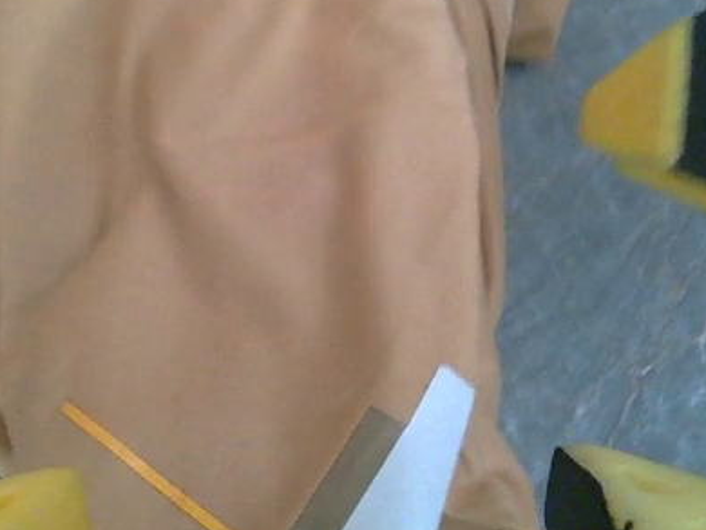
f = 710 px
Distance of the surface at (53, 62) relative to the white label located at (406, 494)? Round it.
It comes to 13 cm.
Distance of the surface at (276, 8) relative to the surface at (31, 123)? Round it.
It comes to 7 cm.
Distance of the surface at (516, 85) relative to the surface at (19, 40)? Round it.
It comes to 19 cm.
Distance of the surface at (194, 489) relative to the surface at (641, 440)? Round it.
It comes to 22 cm.
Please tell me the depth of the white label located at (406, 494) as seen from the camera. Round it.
Around 14 cm.
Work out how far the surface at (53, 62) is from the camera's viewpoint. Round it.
The depth is 17 cm.
